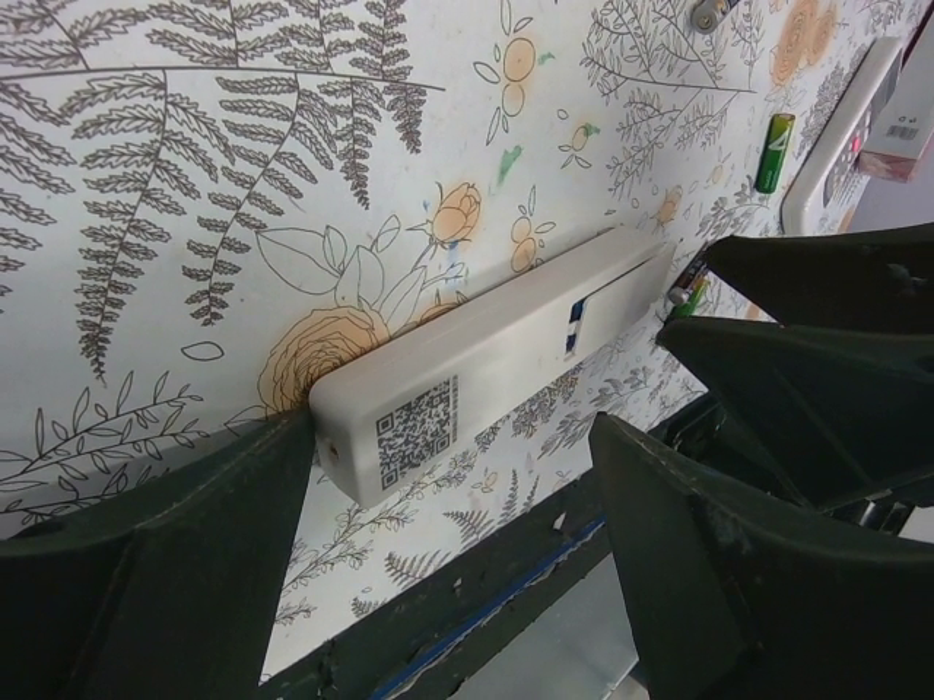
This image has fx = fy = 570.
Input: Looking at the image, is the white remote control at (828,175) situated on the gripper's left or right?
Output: Right
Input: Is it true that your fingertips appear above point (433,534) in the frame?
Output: Yes
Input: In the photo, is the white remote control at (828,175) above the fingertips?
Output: Yes
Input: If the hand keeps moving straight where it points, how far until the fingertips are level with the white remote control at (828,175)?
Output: Roughly 25.3 cm
